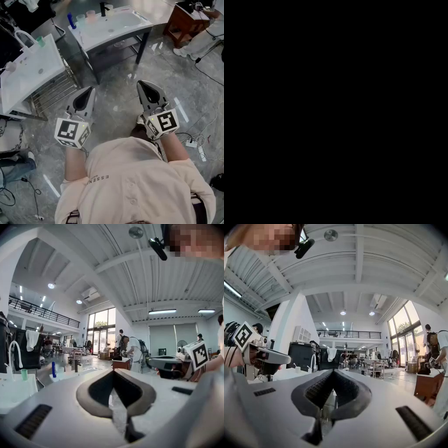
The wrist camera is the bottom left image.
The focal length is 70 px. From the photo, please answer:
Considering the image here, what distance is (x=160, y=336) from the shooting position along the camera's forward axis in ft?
12.182

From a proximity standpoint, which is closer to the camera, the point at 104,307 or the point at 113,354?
the point at 113,354

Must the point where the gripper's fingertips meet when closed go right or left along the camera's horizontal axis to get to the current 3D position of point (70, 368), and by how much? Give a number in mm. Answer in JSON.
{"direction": "left", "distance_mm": 564}

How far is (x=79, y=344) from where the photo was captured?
21.078 feet

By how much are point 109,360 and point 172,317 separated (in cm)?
501.5

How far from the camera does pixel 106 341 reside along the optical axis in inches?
216.58

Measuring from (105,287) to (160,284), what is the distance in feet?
5.242

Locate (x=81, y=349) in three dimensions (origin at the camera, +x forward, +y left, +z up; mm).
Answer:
(2629, 1282, -562)

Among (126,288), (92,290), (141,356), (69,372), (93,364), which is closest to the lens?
(69,372)

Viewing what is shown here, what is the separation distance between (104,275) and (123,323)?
3672 mm

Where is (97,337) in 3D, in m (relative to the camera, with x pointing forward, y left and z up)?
(5.970, 1.302, -0.180)

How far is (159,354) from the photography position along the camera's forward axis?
11.026 feet

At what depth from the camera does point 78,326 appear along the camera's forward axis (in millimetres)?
6869

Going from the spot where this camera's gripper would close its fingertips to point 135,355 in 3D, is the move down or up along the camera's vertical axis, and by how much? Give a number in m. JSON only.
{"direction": "down", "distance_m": 0.447}

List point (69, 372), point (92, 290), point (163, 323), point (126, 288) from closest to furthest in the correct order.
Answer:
point (69, 372) → point (126, 288) → point (163, 323) → point (92, 290)

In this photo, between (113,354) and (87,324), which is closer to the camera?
(113,354)

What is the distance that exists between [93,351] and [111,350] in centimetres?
218.4

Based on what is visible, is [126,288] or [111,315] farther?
[111,315]

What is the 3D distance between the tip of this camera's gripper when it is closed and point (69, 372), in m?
0.928

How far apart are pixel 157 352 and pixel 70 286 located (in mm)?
8440

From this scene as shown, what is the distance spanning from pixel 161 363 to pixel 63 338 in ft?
29.150

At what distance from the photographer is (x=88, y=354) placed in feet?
18.369

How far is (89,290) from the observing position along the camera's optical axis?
4.530m

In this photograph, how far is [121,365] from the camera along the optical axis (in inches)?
69.69

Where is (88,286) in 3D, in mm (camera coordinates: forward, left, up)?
(4652, 1961, 4226)

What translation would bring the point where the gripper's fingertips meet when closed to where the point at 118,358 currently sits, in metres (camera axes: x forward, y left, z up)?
(1.754, -0.171, -0.593)

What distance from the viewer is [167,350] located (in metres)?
3.374
